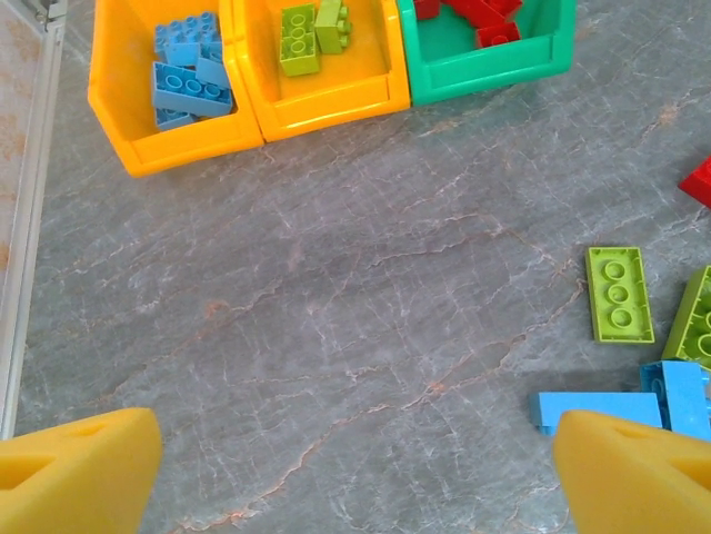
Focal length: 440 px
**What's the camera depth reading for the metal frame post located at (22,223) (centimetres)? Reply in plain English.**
Looking through the camera, the metal frame post located at (22,223) is about 42.5 cm away.

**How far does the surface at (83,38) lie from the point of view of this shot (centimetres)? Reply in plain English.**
From the viewpoint of this photo, the surface at (83,38) is 47.8 cm away.

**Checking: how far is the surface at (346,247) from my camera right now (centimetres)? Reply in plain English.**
From the look of it, the surface at (346,247) is 34.2 cm from the camera.

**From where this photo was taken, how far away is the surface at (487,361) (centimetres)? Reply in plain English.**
Relative to the camera, the surface at (487,361) sits at a depth of 29.7 cm.

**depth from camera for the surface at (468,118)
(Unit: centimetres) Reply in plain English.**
In this image, the depth of the surface at (468,118) is roughly 35.9 cm.

